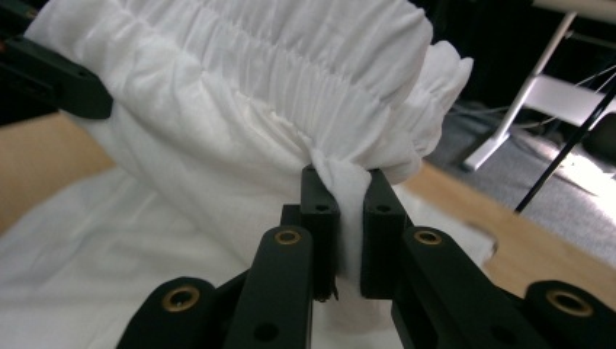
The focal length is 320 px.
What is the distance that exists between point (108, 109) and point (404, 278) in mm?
139

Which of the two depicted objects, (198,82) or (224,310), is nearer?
(224,310)

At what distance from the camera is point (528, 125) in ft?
5.949

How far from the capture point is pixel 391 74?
0.089 meters

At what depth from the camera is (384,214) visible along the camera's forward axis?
75 millimetres

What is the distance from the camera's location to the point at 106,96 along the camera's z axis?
137mm

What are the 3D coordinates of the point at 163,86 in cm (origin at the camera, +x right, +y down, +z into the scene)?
(-5.4, -3.3, 11.7)

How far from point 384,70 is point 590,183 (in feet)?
6.515

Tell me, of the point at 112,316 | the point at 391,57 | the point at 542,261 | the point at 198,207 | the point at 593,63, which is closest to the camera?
the point at 391,57

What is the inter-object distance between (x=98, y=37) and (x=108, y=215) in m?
0.236

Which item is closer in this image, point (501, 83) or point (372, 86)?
point (372, 86)

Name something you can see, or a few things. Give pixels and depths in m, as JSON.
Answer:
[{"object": "ruched waistband", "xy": [291, 64], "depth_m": 0.099}]

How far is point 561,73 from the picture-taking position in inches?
62.08

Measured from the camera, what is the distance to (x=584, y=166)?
1.634 meters

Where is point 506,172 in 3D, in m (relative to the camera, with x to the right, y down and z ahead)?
(0.981, -0.009, 1.549)

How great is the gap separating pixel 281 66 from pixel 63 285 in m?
0.291

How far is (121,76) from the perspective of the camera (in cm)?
13.4

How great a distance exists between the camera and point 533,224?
1.327 ft
